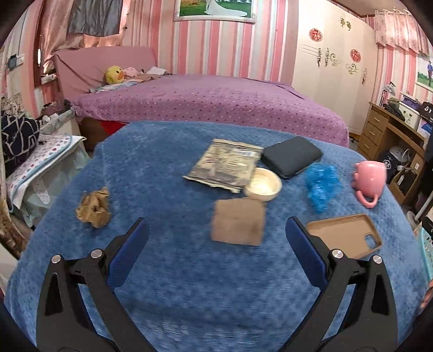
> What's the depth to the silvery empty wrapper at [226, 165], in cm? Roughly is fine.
The camera sees the silvery empty wrapper at [226, 165] at a depth of 26 centimeters.
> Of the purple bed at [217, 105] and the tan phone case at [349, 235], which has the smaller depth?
Between the purple bed at [217, 105] and the tan phone case at [349, 235], the one more in the foreground is the tan phone case.
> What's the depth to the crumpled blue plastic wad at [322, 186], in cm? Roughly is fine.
The crumpled blue plastic wad at [322, 186] lies at roughly 21 centimeters from the camera.
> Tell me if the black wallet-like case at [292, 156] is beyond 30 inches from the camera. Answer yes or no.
No.
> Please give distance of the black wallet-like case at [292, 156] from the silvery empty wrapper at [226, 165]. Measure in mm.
The actual distance between the black wallet-like case at [292, 156] and the silvery empty wrapper at [226, 165] is close to 146 millimeters.
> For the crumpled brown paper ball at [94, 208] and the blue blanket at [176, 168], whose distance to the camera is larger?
Between the crumpled brown paper ball at [94, 208] and the blue blanket at [176, 168], the one lying at greater depth is the blue blanket.
